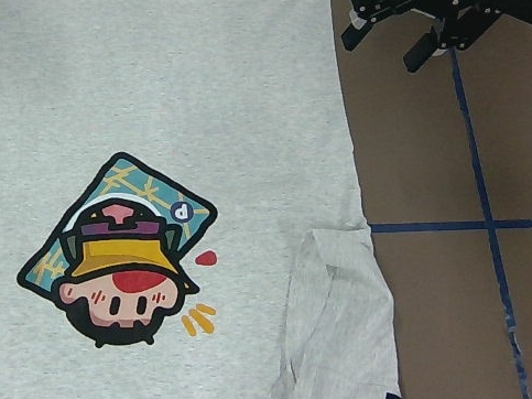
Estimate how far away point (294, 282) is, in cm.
81.5
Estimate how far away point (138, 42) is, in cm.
92.9
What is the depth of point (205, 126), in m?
0.890
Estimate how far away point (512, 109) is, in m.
0.923
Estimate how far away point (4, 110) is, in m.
0.886
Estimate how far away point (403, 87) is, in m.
0.927
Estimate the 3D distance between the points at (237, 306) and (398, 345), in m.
0.173
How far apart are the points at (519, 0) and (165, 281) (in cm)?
44.1
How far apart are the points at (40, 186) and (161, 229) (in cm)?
14.4
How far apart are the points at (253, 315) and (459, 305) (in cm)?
22.4
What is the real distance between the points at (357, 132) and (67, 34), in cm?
37.1
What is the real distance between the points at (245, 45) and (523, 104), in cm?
34.5
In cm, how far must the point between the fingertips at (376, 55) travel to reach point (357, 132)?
16.5
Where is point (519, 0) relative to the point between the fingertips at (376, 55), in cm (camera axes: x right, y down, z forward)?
7.0, -2.6, -16.3
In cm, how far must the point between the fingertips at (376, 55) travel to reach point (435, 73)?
21.7
